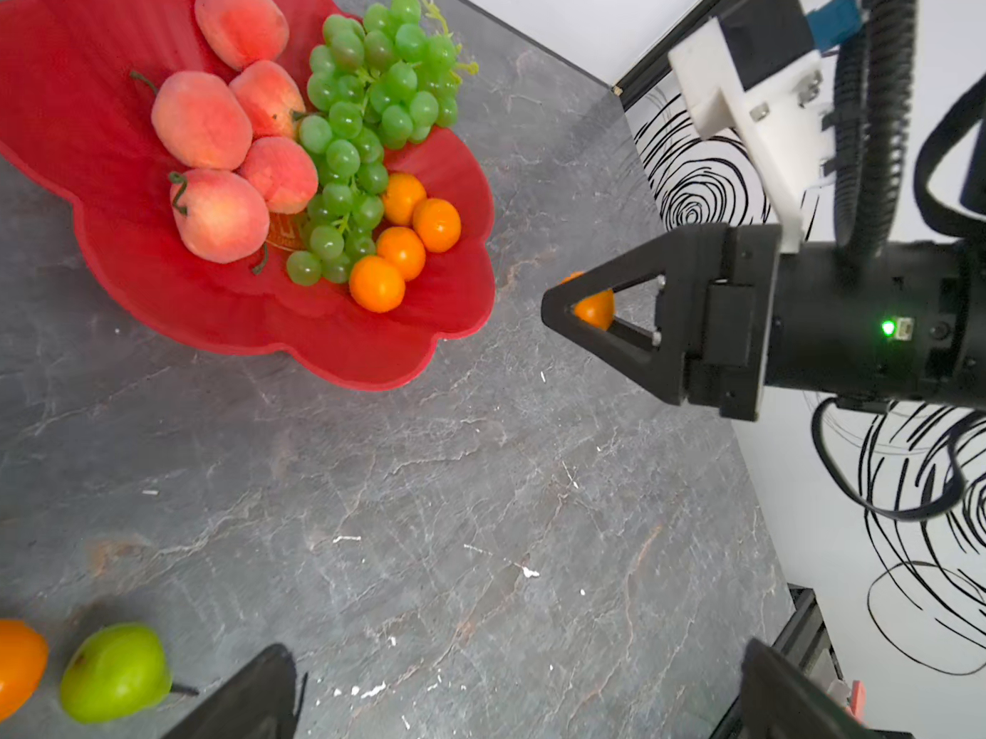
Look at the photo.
Which horizontal and vertical shift centers the end effector on the red scalloped fruit bowl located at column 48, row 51?
[A] left: 7.8 inches / down: 4.6 inches
[B] right: 7.8 inches / down: 4.6 inches
[C] left: 7.8 inches / up: 4.6 inches
[D] right: 7.8 inches / up: 4.6 inches

C

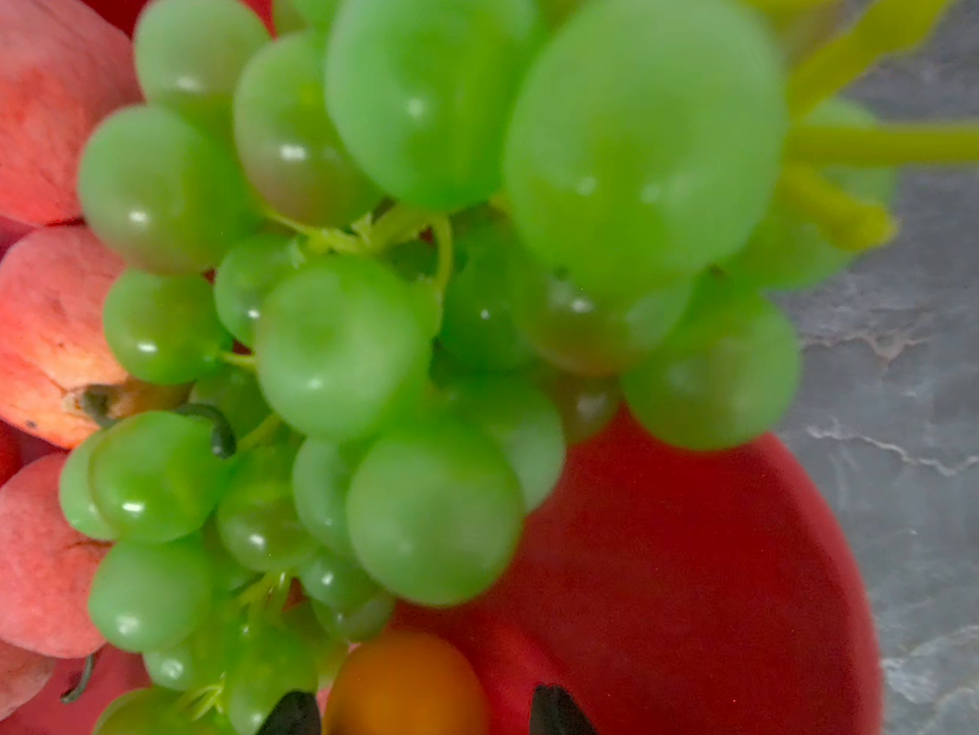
Which horizontal and vertical shift centers the end effector on the red scalloped fruit bowl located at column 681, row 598?
[A] left: 1.7 inches / down: 0.9 inches
[B] right: 1.7 inches / down: 0.9 inches
[C] left: 1.7 inches / up: 0.9 inches
[D] right: 1.7 inches / up: 0.9 inches

D

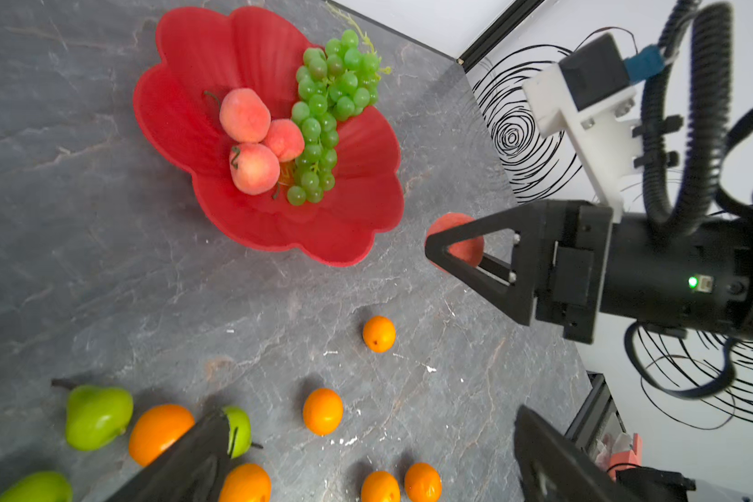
Which horizontal and vertical shift centers the end effector on the peach located at column 243, row 114?
[A] right: 4.2 inches / up: 2.5 inches
[B] left: 4.2 inches / down: 2.5 inches
[C] right: 4.2 inches / down: 2.5 inches
[D] left: 4.2 inches / up: 2.5 inches

D

